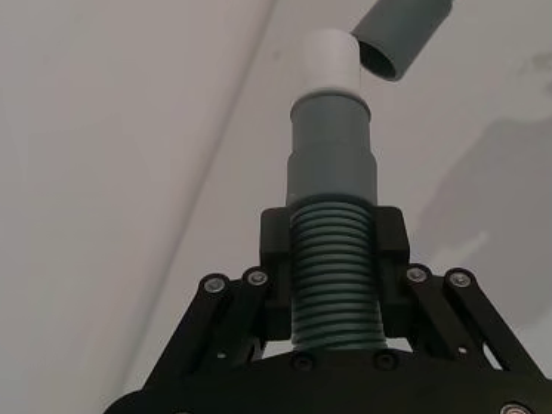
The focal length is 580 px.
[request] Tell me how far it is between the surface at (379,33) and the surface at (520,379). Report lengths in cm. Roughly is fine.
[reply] 14 centimetres
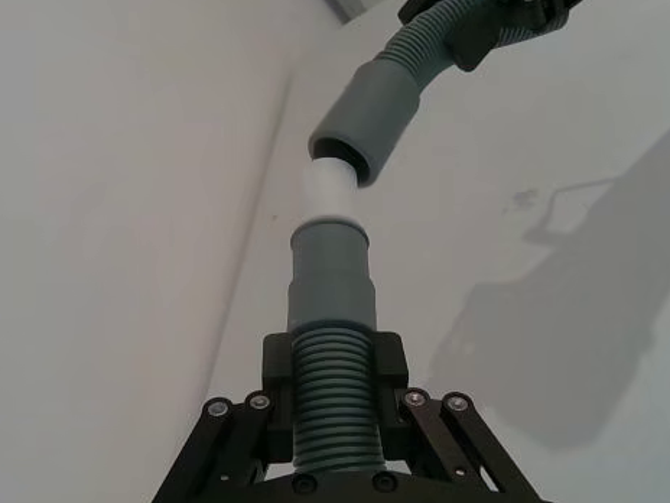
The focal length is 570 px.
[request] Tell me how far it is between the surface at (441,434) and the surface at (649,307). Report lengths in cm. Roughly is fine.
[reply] 21 centimetres
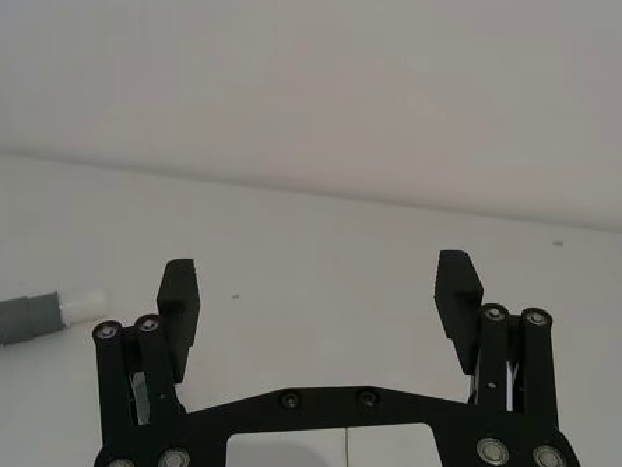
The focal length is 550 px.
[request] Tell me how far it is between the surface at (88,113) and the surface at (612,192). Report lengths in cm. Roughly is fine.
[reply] 45 centimetres
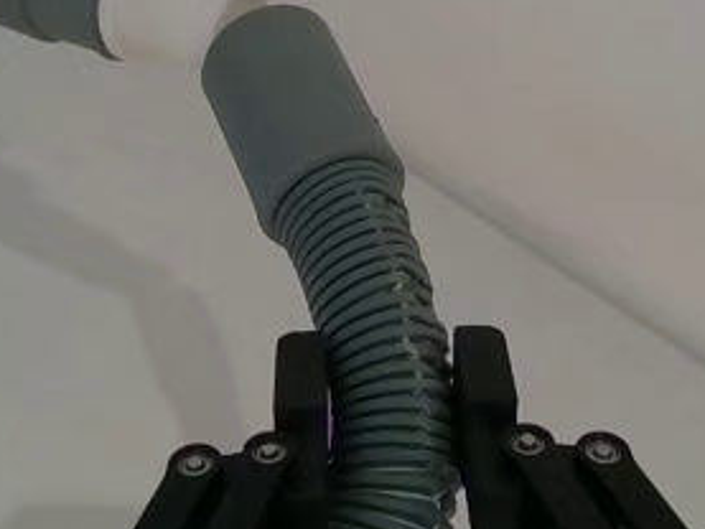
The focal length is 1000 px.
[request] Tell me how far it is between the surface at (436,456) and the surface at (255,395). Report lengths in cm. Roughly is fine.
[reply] 20 centimetres
